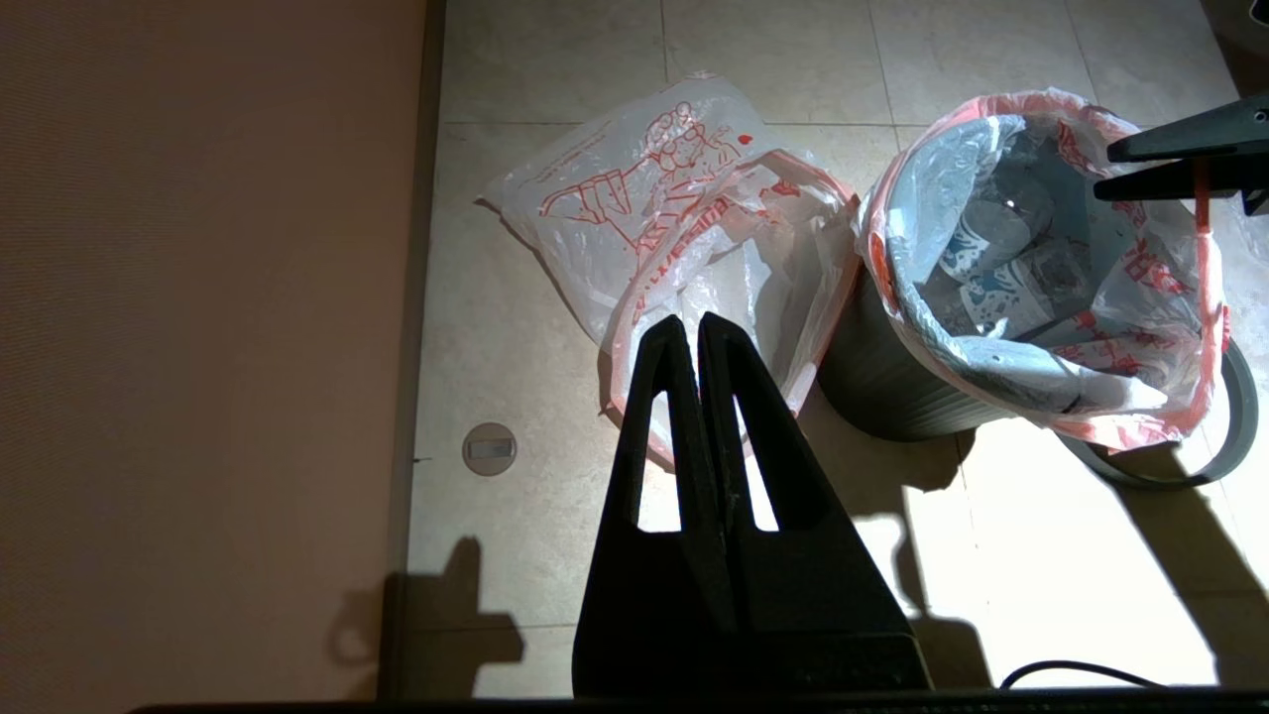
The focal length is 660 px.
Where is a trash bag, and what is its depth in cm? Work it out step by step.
Location: (680, 221)
Edges: (586, 330), (834, 180)
Apparent size = √((834 − 586)² + (330 − 180)²) = 290 px
Real size ≈ 32.6 cm
Depth = focal length × real size / apparent size = 660 × 32.6 / 290 = 74.2 cm
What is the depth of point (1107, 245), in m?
0.586
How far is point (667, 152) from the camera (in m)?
0.827
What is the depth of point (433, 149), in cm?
89.4
